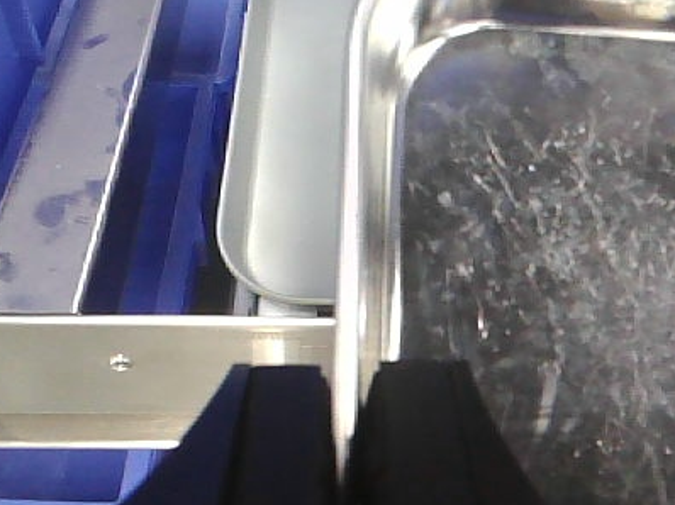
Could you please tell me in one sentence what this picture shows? It shows a close-up view of a gripper's dark jaws at the rim of a scratched metal tray, with a pale grey tray, metal rails and blue plastic beside it.
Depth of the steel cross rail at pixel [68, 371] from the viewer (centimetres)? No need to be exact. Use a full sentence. The depth of the steel cross rail at pixel [68, 371] is 30 centimetres.
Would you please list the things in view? A scratched metal tray, a pale grey tray, metal rails, blue plastic parts and dark gripper jaws.
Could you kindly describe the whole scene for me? A shiny metal tray with a dark, scratched-looking base fills the right side, and its rim runs down between two dark gripper jaws at the bottom. To the left are a smooth pale grey tray, metal rails and some blue plastic structures.
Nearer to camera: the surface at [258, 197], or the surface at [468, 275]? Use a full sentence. Comparing how far the surface at [258, 197] and the surface at [468, 275] are from the camera, the nearer is the surface at [468, 275].
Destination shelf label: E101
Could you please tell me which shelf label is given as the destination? The destination shelf label is E101.
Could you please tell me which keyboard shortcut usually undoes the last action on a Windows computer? Ctrl + Z
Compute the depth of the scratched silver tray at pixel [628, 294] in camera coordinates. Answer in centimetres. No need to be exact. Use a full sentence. The scene depth at the scratched silver tray at pixel [628, 294] is 23 centimetres.
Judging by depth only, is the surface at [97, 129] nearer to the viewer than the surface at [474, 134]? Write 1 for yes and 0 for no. 0
